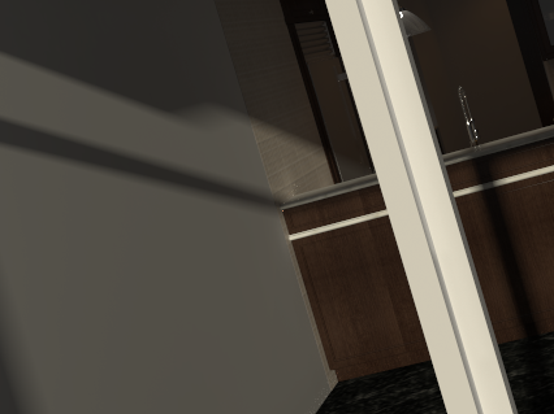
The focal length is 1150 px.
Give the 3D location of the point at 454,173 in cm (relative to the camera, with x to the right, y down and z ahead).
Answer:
(98, -18, 629)

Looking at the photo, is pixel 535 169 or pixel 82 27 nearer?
pixel 82 27

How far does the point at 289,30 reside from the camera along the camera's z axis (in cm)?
761

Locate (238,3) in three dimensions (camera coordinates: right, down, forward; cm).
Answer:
(-23, -121, 680)

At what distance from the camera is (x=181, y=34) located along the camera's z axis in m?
5.84

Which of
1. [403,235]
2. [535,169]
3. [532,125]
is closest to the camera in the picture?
[403,235]

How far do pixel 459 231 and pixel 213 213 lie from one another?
3.26 meters

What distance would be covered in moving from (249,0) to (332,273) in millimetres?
1751

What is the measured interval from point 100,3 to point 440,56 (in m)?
8.21

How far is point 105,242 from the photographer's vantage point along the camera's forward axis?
4599 mm

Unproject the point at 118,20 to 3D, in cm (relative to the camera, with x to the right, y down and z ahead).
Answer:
(-71, -84, 519)

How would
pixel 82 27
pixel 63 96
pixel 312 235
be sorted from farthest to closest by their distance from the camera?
pixel 312 235 > pixel 82 27 > pixel 63 96

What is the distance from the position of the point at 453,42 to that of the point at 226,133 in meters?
7.34

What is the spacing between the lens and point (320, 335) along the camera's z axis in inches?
263

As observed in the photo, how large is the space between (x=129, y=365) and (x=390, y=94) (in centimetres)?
238

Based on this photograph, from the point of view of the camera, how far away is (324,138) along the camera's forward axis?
778 centimetres

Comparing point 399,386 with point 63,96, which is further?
point 399,386

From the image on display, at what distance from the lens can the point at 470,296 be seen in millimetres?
2506

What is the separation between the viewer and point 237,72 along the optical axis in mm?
6479

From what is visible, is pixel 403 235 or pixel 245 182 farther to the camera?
pixel 245 182

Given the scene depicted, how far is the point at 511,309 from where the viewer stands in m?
6.34

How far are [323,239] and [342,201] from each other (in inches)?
9.7

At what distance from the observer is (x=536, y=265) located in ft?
20.5
